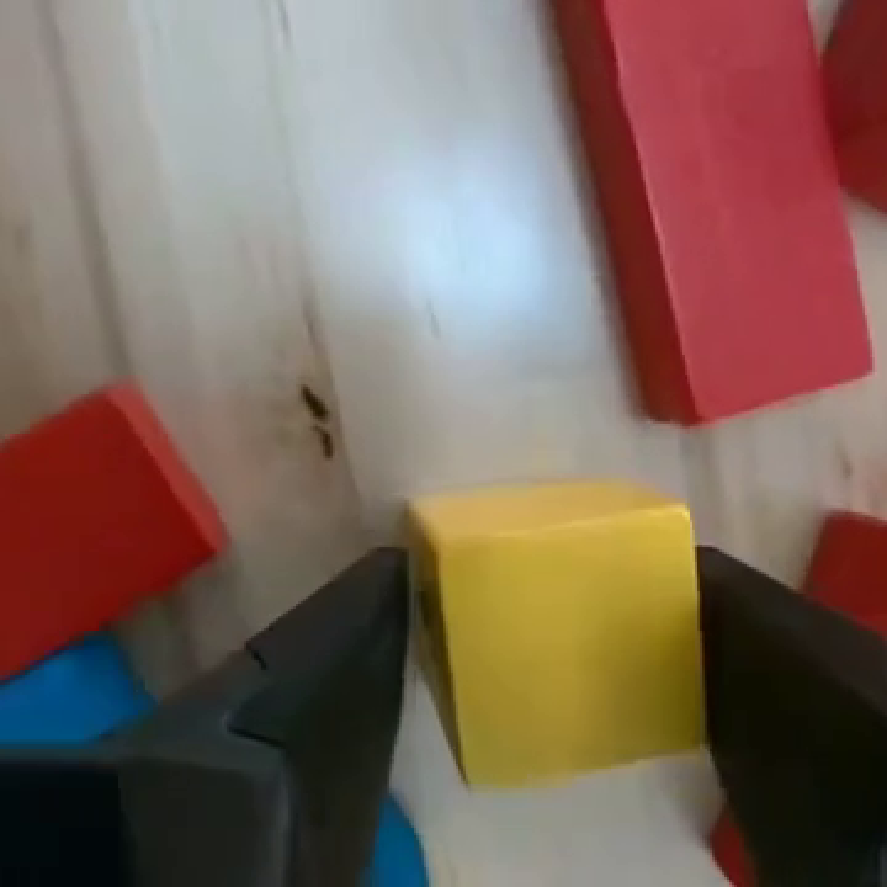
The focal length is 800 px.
(1) If I poke the blue block at pixel 33,698 on its right side, will it slide toward the centre of the photo?
a) no b) yes
Solution: a) no
(2) A sideways reach starts at the blue block at pixel 33,698 and ends at the flat red oblong block at pixel 710,183. Which image direction is that, left or right?
a) left b) right
Solution: b) right
(3) If a robot told to pick up whichever of the yellow oblong block at pixel 558,622 or the flat red oblong block at pixel 710,183 is on the left grabbed the wrong one, which did it grab?
a) the yellow oblong block b) the flat red oblong block
Solution: b) the flat red oblong block
